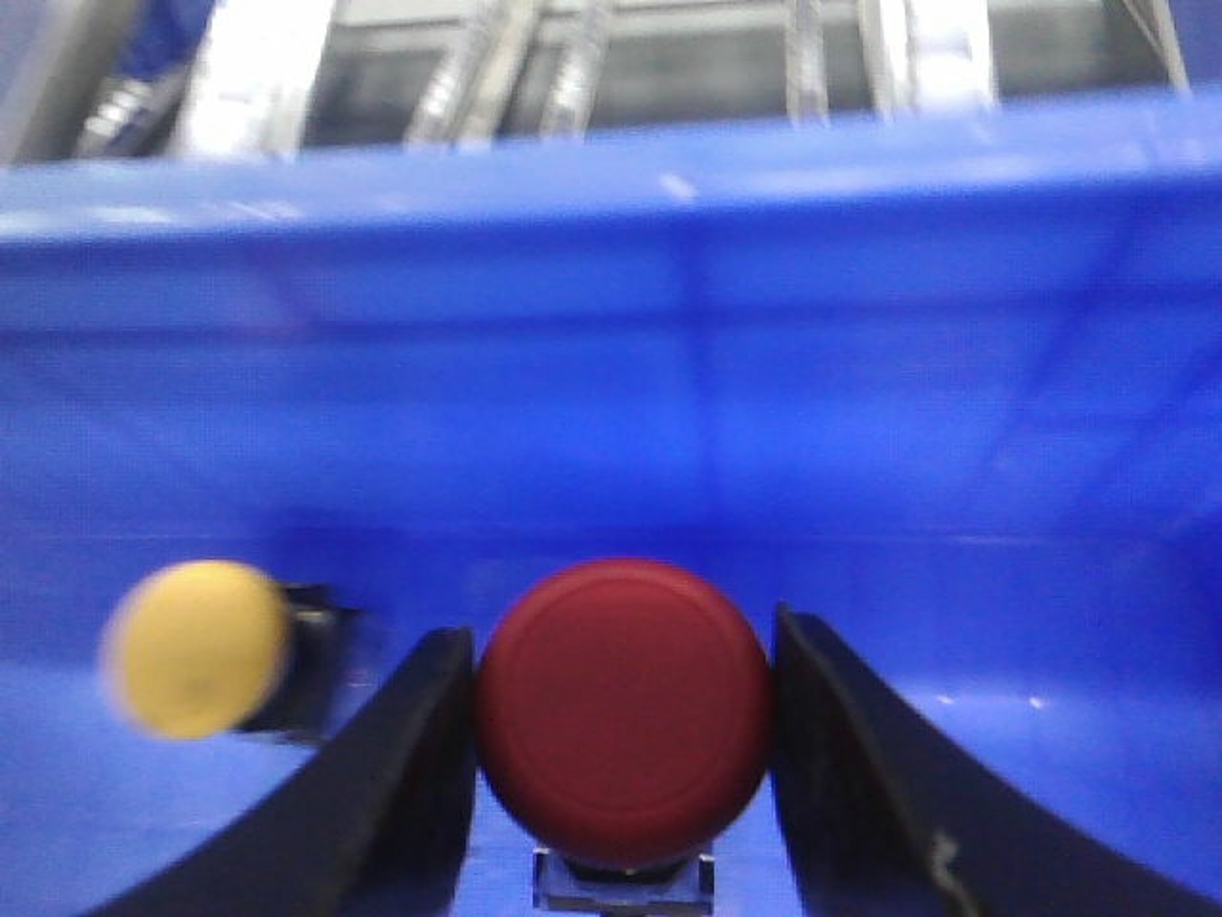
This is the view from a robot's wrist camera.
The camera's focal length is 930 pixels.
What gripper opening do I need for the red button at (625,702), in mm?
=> 29mm
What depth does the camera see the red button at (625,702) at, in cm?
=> 10.0cm
